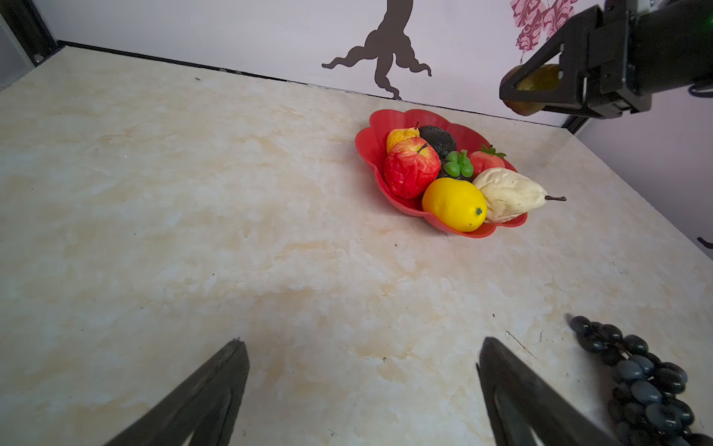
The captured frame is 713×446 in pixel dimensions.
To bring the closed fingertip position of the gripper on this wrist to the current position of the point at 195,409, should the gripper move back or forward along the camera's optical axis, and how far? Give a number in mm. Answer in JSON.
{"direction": "back", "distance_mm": 27}

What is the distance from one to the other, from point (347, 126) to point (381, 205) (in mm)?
173

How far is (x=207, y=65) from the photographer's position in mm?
480

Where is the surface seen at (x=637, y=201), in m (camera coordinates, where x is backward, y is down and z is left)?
(-0.539, -0.025, -0.602)

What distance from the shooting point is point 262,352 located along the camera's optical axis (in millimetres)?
205

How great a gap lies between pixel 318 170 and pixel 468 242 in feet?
0.749

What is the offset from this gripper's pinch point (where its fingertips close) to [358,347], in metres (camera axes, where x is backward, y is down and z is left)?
(-0.130, 0.062, 0.001)

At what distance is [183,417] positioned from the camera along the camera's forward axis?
0.211 ft

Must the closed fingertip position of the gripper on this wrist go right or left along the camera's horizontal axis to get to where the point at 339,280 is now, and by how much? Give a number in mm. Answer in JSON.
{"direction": "left", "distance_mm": 21}

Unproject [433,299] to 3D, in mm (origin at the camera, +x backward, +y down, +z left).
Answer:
(-273, 88, -81)

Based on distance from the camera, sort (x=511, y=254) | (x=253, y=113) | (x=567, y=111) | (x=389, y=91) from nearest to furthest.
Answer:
(x=567, y=111)
(x=511, y=254)
(x=253, y=113)
(x=389, y=91)

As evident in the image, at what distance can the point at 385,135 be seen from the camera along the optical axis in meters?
0.392

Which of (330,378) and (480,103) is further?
(480,103)

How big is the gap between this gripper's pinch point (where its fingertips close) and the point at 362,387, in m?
0.140

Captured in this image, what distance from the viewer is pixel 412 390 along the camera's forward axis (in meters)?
0.214

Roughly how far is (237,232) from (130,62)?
0.371 meters

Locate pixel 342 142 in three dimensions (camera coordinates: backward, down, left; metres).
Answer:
(-0.409, -0.110, 0.028)

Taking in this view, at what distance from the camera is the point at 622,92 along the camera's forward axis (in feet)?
0.605

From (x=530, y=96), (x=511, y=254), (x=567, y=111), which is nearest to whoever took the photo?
(x=530, y=96)

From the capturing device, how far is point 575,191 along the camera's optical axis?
497 mm

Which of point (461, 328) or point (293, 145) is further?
point (293, 145)

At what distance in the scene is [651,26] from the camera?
182mm

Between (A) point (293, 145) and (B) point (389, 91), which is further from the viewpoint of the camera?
(B) point (389, 91)

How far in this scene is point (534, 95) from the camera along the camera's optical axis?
0.238 m

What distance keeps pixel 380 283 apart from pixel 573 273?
0.955 ft

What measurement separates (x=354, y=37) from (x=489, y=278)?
18.86 inches

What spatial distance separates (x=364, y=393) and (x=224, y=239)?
0.190m
